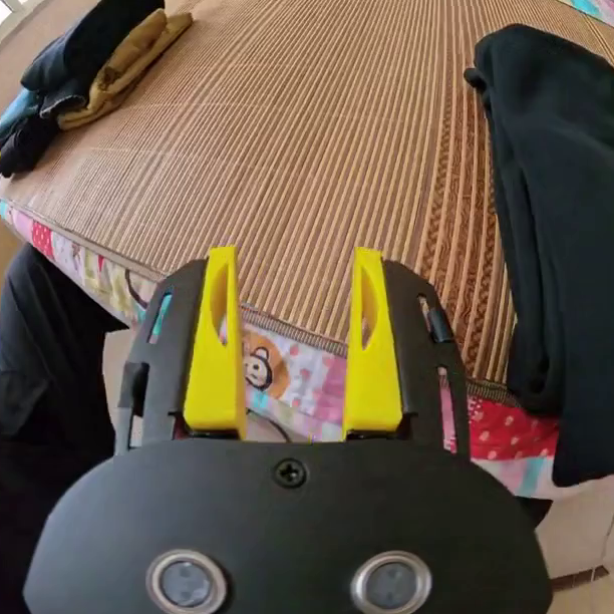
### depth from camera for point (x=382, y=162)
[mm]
approx. 264 mm

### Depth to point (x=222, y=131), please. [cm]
approx. 30.7 cm

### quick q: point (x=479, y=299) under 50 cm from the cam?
yes

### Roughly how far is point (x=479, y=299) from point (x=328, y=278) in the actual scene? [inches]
approx. 5.5 in

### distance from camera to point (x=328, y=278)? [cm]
approx. 25.6 cm

